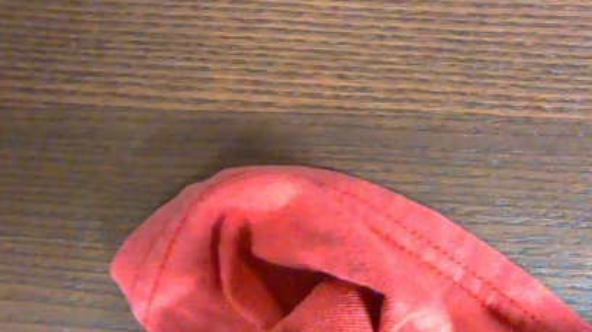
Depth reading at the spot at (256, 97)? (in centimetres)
Around 14.0 cm.

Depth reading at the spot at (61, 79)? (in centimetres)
Around 14.3 cm.

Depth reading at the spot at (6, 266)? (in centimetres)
Around 14.2 cm.

